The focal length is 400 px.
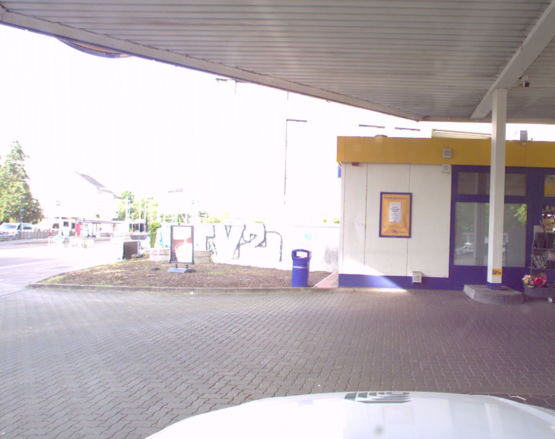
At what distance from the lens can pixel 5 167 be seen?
250ft

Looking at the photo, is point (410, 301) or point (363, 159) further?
point (363, 159)

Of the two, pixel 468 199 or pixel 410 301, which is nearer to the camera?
pixel 410 301

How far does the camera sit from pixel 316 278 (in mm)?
12026

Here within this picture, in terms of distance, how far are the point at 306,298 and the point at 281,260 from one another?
7538 mm

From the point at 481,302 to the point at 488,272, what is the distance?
3.03 ft

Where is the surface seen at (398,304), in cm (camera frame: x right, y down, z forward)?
(238, 163, 738)

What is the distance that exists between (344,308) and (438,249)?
2975mm

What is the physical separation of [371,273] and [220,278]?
469 centimetres

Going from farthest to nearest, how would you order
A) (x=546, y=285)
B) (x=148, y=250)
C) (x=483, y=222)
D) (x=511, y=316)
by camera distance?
(x=148, y=250)
(x=483, y=222)
(x=546, y=285)
(x=511, y=316)

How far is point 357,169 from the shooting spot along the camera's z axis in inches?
366

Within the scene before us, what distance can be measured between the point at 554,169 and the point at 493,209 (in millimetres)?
2119

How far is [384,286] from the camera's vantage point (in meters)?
8.96

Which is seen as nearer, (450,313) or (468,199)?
(450,313)

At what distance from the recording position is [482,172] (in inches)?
333

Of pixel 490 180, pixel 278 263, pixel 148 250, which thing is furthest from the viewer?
pixel 148 250

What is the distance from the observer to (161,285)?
1110cm

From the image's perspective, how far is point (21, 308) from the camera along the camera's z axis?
969cm

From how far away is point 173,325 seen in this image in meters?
7.03

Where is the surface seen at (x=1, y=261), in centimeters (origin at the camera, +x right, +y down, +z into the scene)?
(-1326, 218, 2369)

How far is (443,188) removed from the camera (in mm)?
8729

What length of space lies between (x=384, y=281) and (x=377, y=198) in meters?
1.95

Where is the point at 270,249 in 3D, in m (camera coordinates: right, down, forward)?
(-0.12, 1.22, 16.66)
